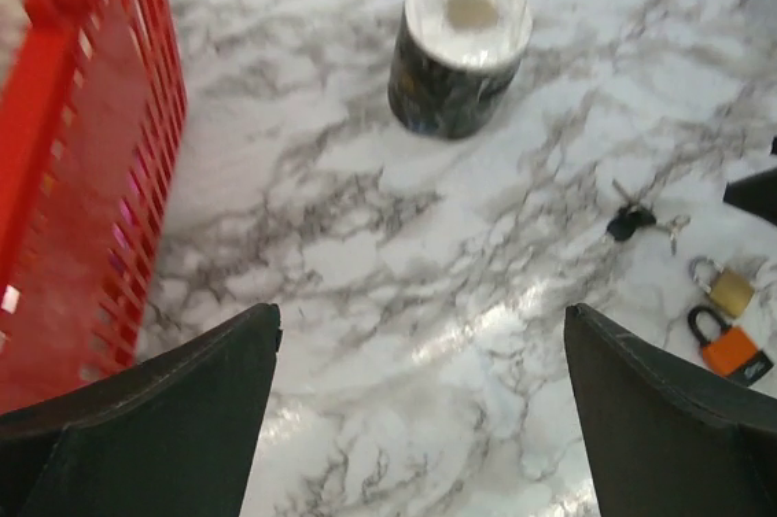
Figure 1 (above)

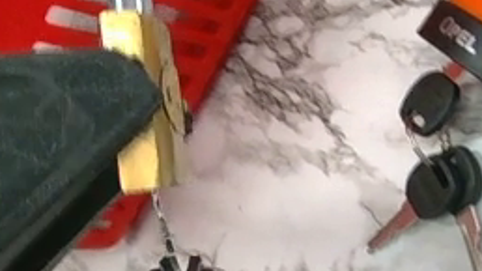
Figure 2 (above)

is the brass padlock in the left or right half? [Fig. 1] Right.
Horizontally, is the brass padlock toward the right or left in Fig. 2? Left.
